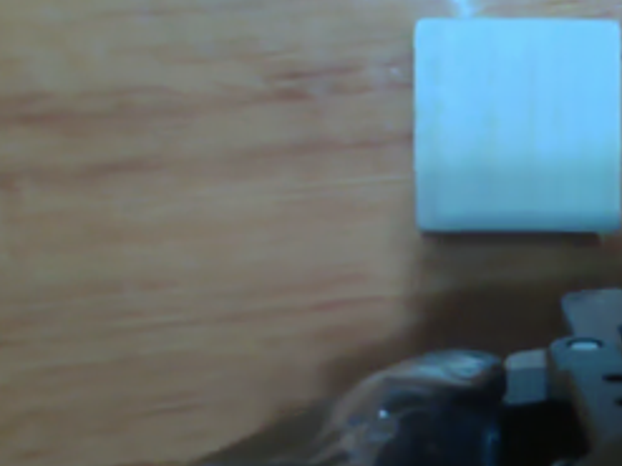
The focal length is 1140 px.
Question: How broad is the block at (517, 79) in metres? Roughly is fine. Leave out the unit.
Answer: 0.05

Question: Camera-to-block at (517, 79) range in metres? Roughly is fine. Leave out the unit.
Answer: 0.27

